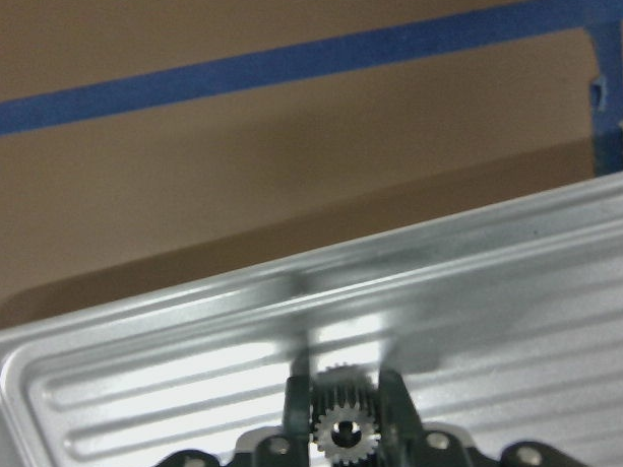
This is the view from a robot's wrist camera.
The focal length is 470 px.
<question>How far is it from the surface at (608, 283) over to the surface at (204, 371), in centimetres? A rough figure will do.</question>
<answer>13 cm</answer>
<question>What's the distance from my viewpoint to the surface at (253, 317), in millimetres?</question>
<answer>152 mm</answer>
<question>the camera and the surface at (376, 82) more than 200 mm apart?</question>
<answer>no</answer>
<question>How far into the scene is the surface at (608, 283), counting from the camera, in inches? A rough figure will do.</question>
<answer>6 in</answer>
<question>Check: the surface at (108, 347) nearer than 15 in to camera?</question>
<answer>yes</answer>
